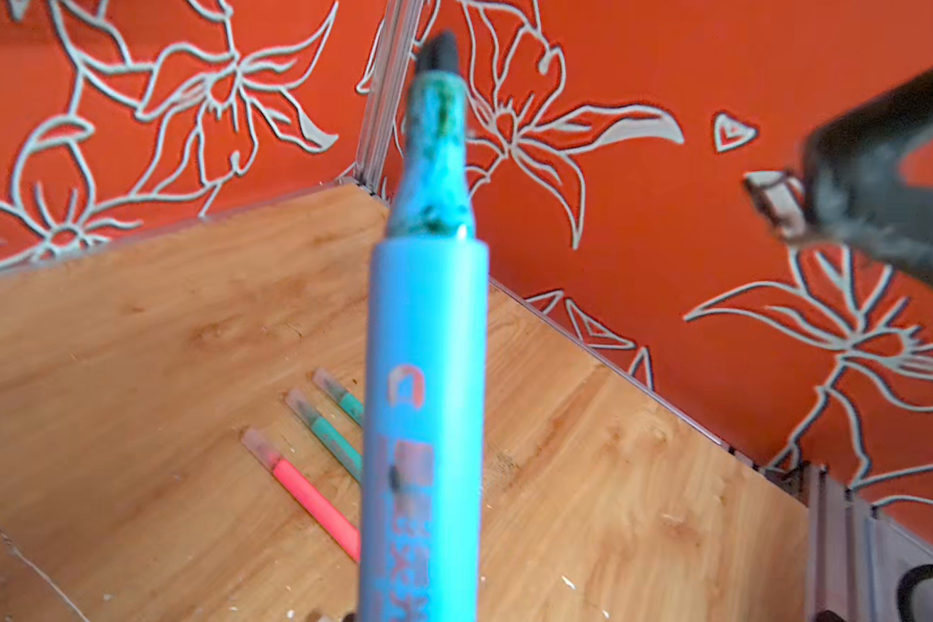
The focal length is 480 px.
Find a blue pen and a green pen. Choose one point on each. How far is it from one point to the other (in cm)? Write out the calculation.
Blue pen: at (423, 433), depth ≈ 5.6 cm
Green pen: at (330, 437), depth ≈ 40.3 cm
Offset across the image ≈ 7.8 cm
Depth offset = 40.3 − 5.6 = 34.7 cm
Straight-line distance = √(offset across the image² + depth offset²) = √(7.8² + 34.7²) = 35.6 cm
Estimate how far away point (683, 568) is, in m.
0.42
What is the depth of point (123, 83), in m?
0.46
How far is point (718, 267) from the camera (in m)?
0.57
